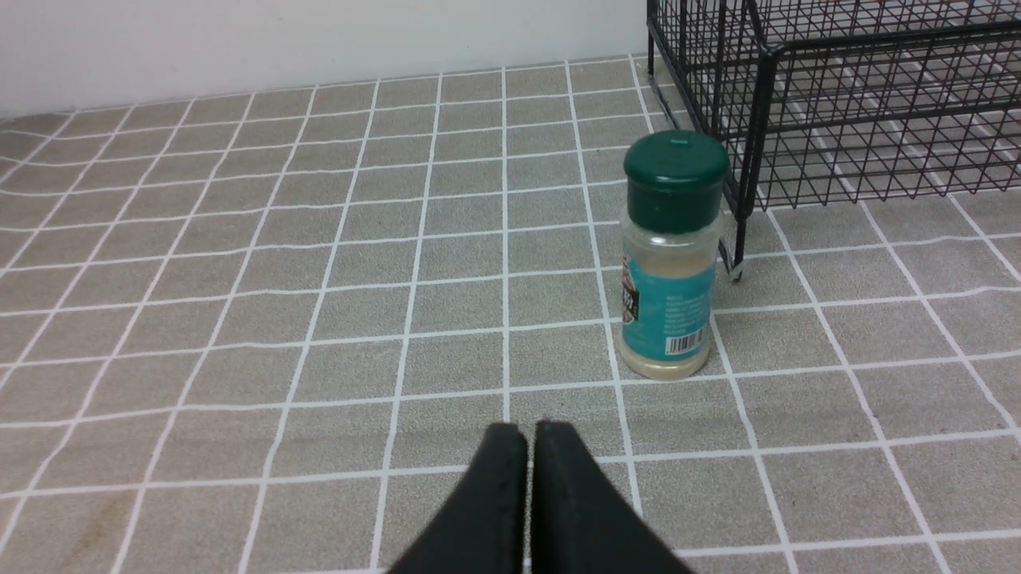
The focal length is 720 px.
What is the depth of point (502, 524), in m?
0.08
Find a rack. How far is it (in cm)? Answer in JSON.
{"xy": [837, 96], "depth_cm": 46.7}
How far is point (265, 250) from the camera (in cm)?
40.6
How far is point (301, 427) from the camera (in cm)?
30.7
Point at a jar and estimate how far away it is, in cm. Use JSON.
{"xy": [672, 255], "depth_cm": 26.9}
